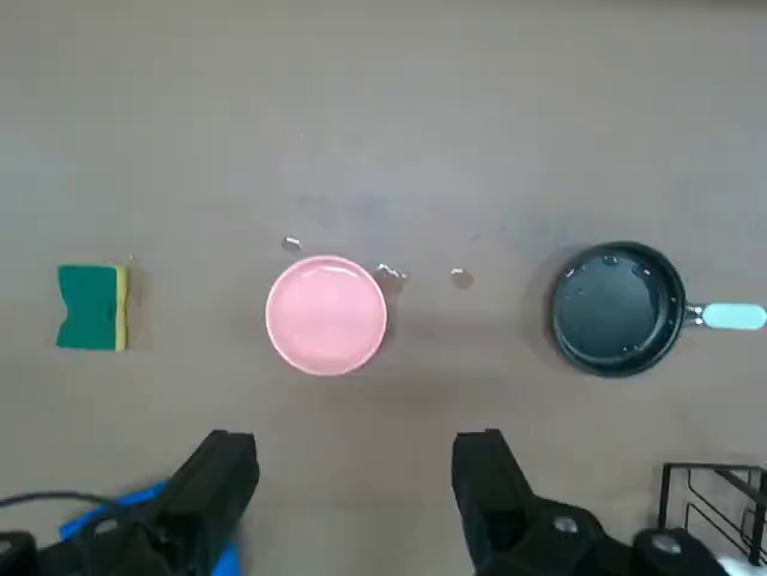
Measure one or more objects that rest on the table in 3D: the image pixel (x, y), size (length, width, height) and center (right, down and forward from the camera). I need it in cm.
- pink plate: [326, 315]; [13.3, 13.2, 4.7]; [-6.5, 2.9, 54.8] cm

